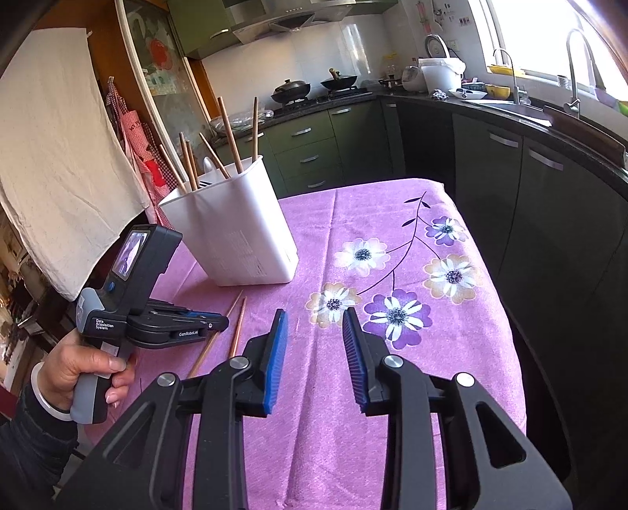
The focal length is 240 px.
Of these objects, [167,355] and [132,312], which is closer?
[132,312]

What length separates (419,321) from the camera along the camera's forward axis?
22.1 cm

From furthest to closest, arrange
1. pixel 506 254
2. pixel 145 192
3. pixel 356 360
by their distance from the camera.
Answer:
pixel 145 192 → pixel 506 254 → pixel 356 360

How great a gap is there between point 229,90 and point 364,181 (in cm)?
148.5

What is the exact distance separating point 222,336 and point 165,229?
15.9 centimetres

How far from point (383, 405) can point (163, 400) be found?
0.230ft

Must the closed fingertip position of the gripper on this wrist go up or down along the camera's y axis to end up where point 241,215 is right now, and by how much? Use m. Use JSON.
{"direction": "up", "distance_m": 0.083}

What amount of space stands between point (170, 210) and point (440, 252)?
345mm

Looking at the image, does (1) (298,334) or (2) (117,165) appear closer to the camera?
(1) (298,334)

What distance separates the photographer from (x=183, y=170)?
1.117m

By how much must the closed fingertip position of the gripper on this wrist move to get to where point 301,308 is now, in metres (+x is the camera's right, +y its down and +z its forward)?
(-0.013, 0.022, 0.152)

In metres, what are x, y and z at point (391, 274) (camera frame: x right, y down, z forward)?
(0.095, 0.019, 0.280)

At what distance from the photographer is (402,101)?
112.1 cm

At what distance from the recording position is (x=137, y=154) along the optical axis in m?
0.960

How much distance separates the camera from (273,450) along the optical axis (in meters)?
0.162

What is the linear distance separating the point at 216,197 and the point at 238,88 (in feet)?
7.069

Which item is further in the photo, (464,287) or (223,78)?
(223,78)

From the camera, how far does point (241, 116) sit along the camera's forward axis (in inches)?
61.12

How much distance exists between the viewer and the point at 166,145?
3.285 ft

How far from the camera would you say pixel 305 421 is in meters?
0.178

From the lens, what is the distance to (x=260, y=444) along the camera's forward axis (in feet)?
0.554

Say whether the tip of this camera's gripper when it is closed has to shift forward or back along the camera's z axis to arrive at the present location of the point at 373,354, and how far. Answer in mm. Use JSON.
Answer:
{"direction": "back", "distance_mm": 42}

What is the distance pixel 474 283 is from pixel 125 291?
0.340 meters

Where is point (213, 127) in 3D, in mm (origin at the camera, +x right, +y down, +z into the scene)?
(-757, -1007, 1550)

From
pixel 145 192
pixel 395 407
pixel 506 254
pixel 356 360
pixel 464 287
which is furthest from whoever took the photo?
pixel 145 192

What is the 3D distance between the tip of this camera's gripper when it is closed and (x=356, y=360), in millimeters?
46

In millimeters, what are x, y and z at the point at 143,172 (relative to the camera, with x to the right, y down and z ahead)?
(-914, -467, 1018)
